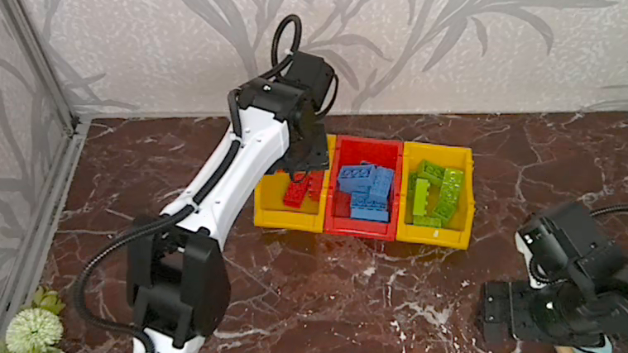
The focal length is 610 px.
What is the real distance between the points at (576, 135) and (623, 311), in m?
0.771
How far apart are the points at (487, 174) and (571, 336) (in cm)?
53.8
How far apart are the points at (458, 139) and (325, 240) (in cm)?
35.2
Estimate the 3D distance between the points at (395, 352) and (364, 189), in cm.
29.2
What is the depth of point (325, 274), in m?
1.004
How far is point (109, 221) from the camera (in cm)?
107.6
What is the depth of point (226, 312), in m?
0.654
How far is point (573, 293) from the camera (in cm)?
59.1
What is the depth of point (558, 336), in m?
0.637
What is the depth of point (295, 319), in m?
0.953
